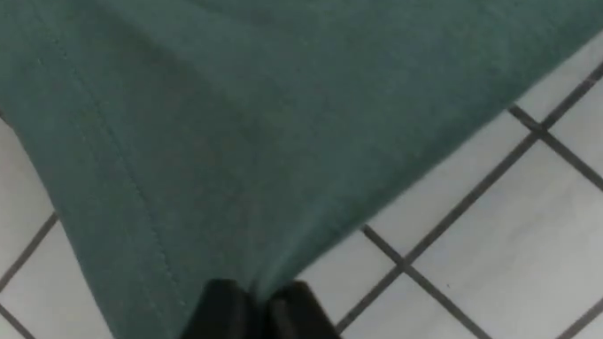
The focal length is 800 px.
Of the surface at (423, 246) and the surface at (290, 332), the one in front from the camera's view is the surface at (290, 332).
As far as I can tell, the surface at (411, 330) is 0.218 m from the camera.
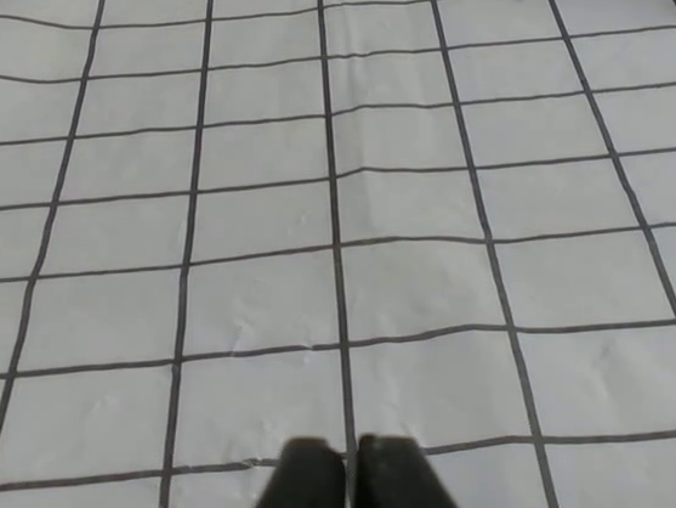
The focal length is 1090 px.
Of the surface at (49, 500) and the surface at (484, 288), the one in front from the camera's view is the surface at (49, 500).
As far as I can tell, the surface at (478, 227) is 0.350 m from the camera.
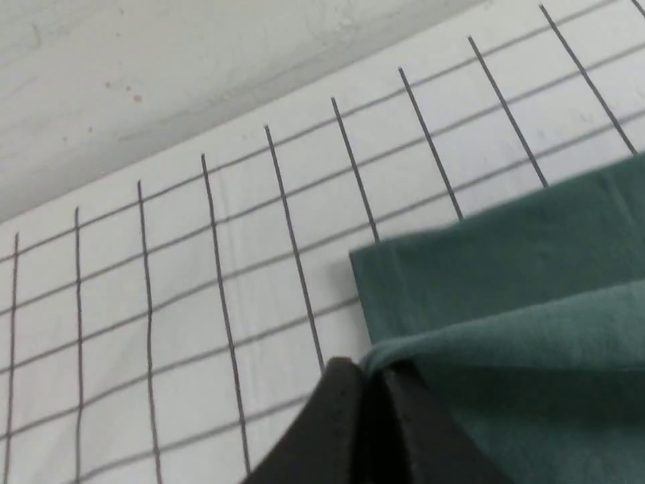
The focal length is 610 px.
Of the surface at (96, 396) and the surface at (95, 221), the one in front from the camera's view is the surface at (96, 396).
As far as I can tell, the surface at (109, 159) is 0.438 m from the camera.
